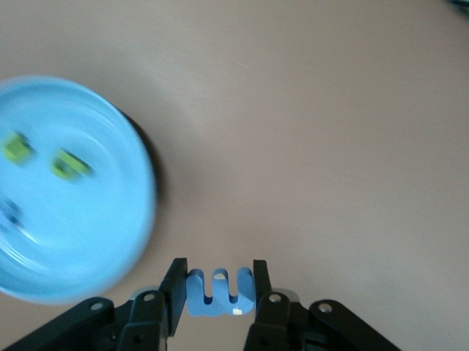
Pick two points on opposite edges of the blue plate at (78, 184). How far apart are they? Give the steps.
Real size: about 19.2 cm
Opposite edges: (78, 84), (78, 299)
Size in pixels = 299 - 84 = 215 px
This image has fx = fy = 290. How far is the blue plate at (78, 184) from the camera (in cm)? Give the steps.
Distance from the camera = focal length * real size / size in pixels = 290 * 19.2 / 215 = 25.9 cm
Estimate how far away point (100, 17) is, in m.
0.267
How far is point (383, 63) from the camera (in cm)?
25.5
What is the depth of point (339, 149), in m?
0.259
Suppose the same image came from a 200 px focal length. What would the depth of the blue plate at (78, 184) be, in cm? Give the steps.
Distance from the camera = focal length * real size / size in pixels = 200 * 19.2 / 215 = 17.9 cm
